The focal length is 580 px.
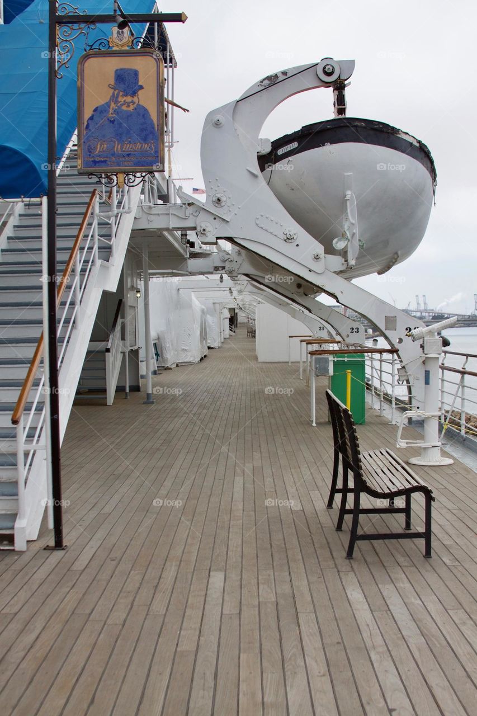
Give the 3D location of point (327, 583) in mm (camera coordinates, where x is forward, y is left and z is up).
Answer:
(3355, -510, -1292)

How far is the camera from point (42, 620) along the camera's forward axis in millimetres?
2992

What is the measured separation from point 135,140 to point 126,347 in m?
8.10

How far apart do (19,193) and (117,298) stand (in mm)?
6797

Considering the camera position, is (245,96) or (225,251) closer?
(245,96)

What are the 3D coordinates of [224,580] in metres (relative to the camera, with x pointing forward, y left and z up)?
(3.42, 0.08, -1.30)

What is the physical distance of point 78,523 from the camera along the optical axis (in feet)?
14.6

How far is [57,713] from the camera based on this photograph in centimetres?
227

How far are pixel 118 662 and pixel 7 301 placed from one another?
4.42 m

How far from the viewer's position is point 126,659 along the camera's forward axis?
2.62 metres

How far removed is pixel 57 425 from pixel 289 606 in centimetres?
185

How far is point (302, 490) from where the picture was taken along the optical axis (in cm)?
525

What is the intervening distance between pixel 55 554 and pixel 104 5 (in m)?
7.88

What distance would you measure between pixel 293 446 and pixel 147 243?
19.2 feet

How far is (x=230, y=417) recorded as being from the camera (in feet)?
31.1

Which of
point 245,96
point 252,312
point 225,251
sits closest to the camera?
point 245,96

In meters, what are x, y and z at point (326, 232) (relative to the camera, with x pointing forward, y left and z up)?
(8.68, -1.31, 1.86)

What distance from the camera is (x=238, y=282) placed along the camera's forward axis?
20109 mm

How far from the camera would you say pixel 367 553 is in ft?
12.4

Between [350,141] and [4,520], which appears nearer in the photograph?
[4,520]

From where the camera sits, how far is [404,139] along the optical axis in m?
8.07

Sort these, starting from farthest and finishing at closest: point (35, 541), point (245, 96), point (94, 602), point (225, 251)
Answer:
point (225, 251) → point (245, 96) → point (35, 541) → point (94, 602)

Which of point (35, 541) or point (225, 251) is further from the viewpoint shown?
point (225, 251)
